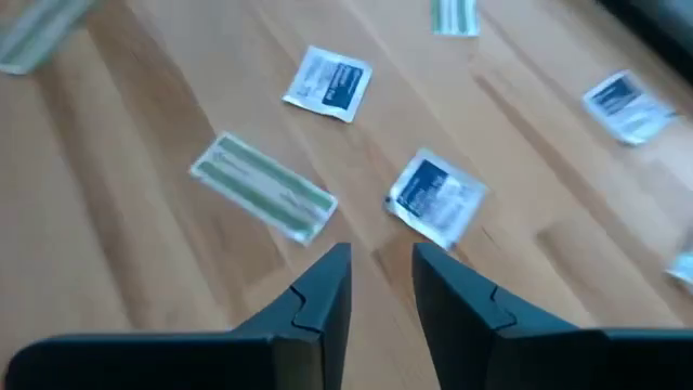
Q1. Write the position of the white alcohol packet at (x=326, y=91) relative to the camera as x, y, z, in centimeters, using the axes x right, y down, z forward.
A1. (-1.9, -7.4, 24.6)

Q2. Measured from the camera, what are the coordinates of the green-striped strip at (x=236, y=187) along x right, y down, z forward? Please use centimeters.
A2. (-7.3, -0.5, 21.7)

